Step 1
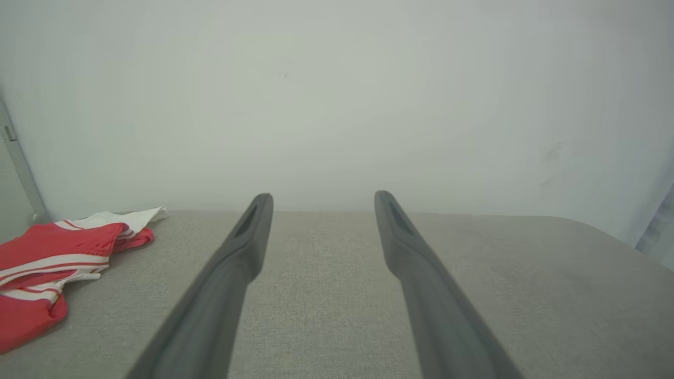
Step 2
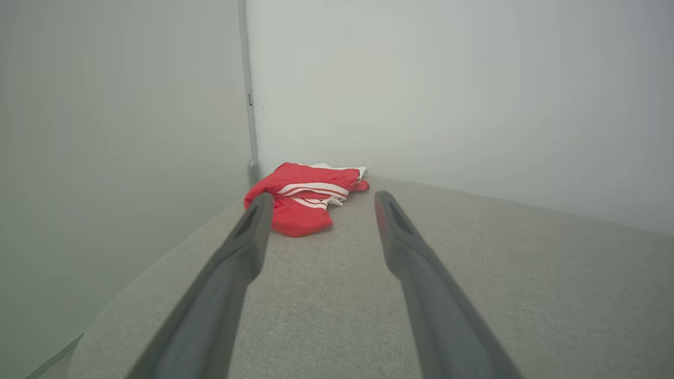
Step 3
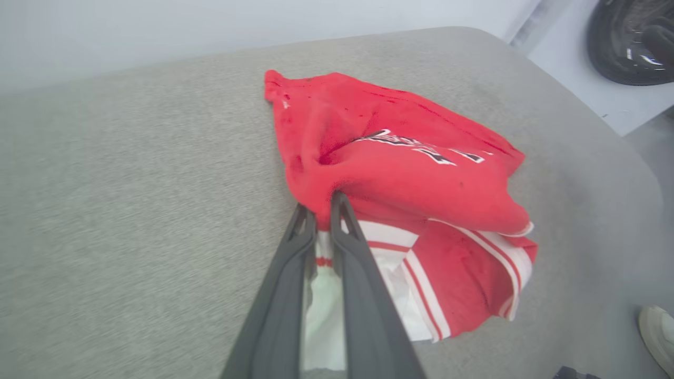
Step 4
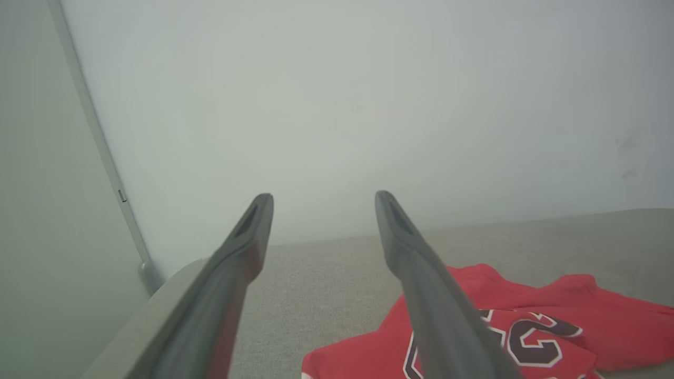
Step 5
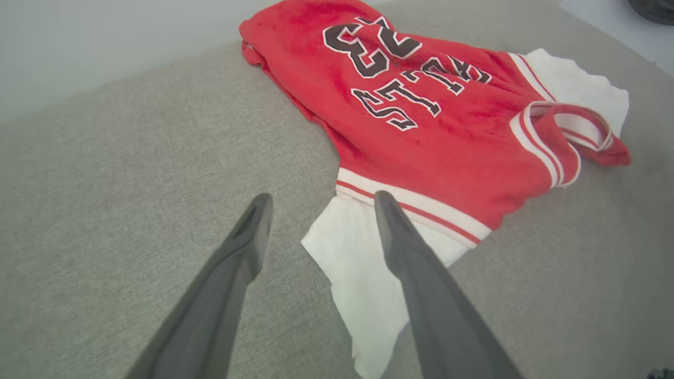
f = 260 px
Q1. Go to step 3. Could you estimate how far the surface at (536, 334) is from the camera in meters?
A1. 0.225

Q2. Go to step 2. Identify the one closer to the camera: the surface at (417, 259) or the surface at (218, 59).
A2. surface at (417, 259)

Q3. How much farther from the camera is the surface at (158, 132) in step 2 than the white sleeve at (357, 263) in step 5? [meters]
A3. 0.400

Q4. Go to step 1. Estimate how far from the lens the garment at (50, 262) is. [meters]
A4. 0.278

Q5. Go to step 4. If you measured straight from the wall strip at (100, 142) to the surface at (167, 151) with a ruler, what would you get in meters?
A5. 0.166

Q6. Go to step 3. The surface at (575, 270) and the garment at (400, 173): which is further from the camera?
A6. surface at (575, 270)

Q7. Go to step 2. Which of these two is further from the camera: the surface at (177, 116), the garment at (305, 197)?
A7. surface at (177, 116)

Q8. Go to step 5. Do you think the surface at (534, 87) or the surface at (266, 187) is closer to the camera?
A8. surface at (266, 187)

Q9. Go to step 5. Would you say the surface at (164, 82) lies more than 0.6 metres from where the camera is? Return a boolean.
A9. False

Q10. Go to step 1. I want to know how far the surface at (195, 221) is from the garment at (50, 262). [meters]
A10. 0.192

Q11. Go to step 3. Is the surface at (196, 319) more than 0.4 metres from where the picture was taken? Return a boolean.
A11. False

